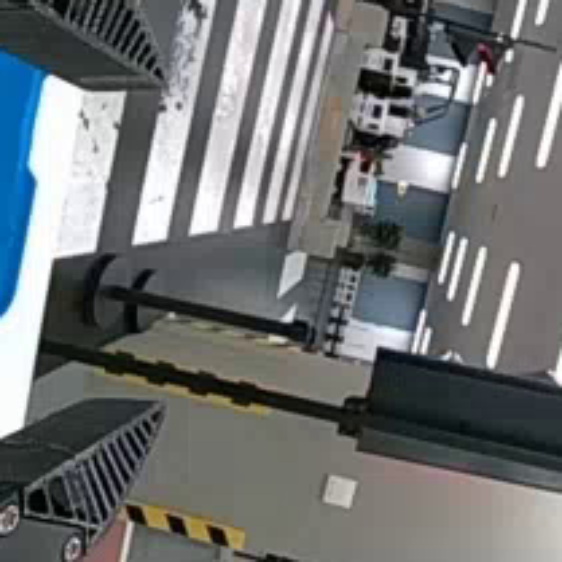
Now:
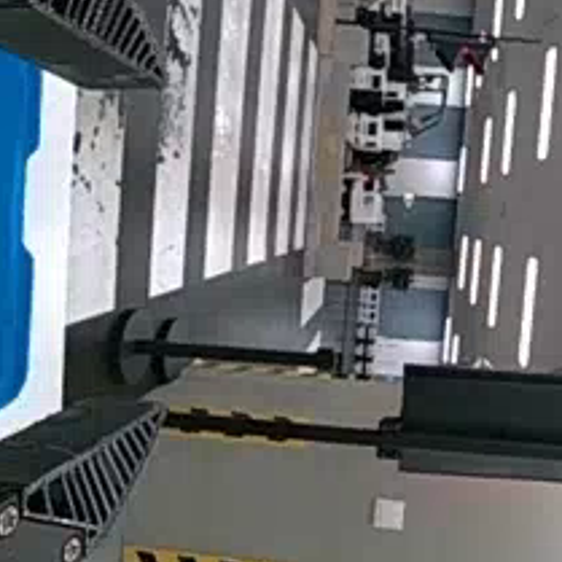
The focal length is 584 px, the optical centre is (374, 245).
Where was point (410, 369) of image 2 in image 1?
[382, 353]
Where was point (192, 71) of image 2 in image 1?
[206, 24]
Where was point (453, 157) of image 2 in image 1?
[452, 152]
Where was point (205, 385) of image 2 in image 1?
[175, 340]
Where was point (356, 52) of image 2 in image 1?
[372, 32]
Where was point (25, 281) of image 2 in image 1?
[26, 203]
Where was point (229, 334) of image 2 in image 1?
[206, 294]
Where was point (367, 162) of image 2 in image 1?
[366, 144]
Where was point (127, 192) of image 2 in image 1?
[124, 137]
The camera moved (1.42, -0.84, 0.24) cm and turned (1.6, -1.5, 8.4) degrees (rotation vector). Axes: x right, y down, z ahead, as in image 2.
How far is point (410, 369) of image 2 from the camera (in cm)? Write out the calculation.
Same point in image 1: (382, 353)
Lens distortion: small
With the camera's turn undone = (382, 353) rotated by (-1.6, 1.5, -8.4) degrees = (414, 367)
Disparity in x = 414 − 410 = 4 px, too small to triangulate
Depth by eye ≈ 182.3 cm
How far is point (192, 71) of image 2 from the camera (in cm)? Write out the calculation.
Same point in image 1: (206, 24)
Lens distortion: small
With the camera's turn undone = (206, 24) rotated by (-1.6, 1.5, -8.4) degrees = (195, 69)
Disparity in x = 195 − 192 = 3 px, too small to triangulate
Depth by eye ≈ 290.6 cm
